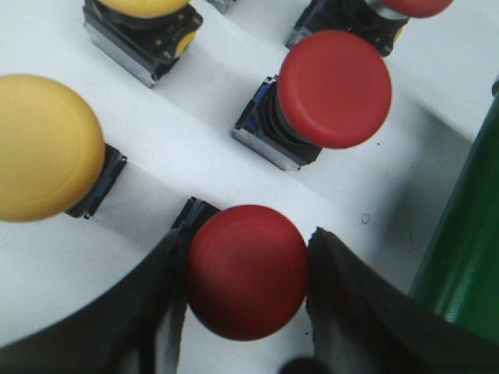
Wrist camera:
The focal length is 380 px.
<question>Out of the yellow button located at (52, 147) and the red button located at (333, 86), which one is the farther away? Answer in JSON.</question>
<answer>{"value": "red button"}</answer>
<question>Can you estimate how wide the red button located at (333, 86) actually is? Report lengths in centimeters. Answer in JSON.</question>
<answer>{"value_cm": 3.7}</answer>
<question>How far off is the red button located at (333, 86) from the yellow button located at (52, 147)? Report lengths in centimeters. Answer in JSON.</question>
<answer>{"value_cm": 8.2}</answer>
